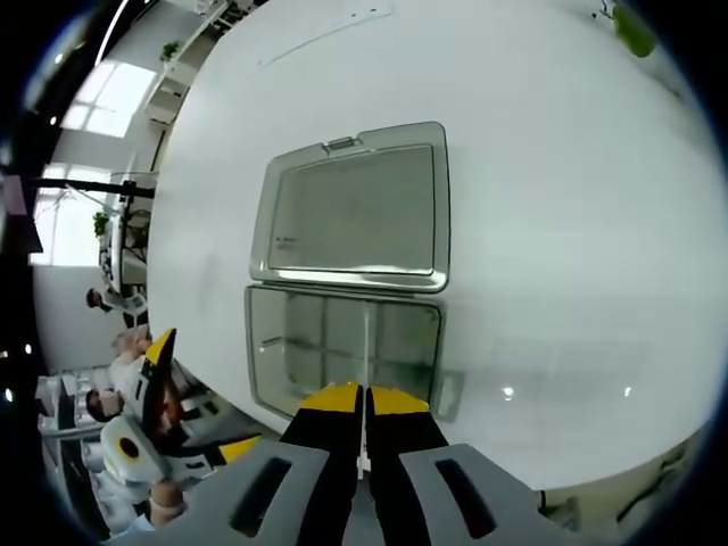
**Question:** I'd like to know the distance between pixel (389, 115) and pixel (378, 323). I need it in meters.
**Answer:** Roughly 0.182 m.

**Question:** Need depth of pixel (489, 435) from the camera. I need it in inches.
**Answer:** Roughly 5.7 in.

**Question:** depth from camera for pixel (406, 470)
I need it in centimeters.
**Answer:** Roughly 4.9 cm.

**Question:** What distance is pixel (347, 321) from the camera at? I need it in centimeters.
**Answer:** Roughly 19.8 cm.

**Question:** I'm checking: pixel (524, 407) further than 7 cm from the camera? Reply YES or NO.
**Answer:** YES.

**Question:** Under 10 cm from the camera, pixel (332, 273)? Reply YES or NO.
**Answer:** NO.

